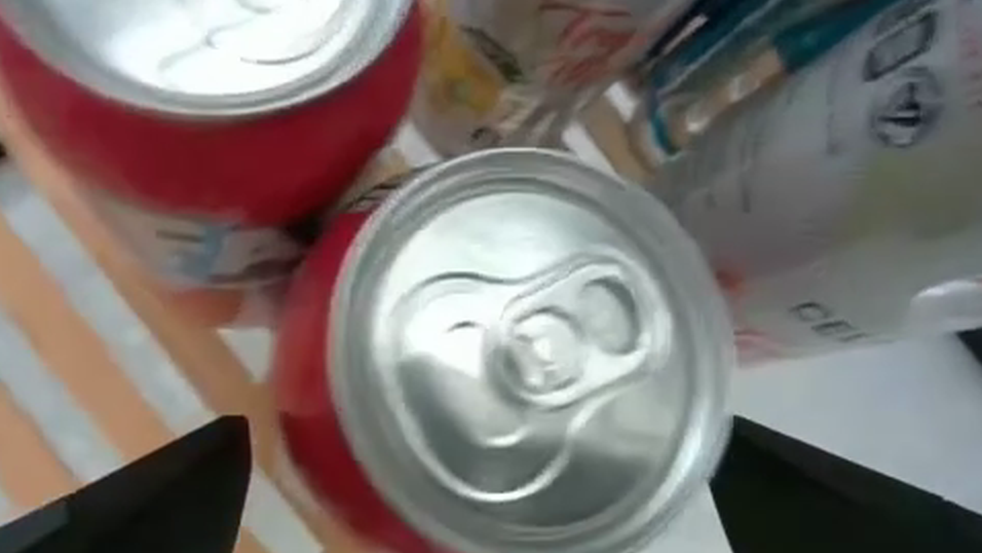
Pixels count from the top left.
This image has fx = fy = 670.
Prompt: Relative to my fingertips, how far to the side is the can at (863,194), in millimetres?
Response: right by 61 mm

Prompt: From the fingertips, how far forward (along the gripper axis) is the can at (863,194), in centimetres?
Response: approximately 0.7 cm

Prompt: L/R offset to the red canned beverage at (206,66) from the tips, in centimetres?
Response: left by 3.6 cm

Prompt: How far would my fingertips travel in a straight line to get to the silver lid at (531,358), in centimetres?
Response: approximately 3.6 cm

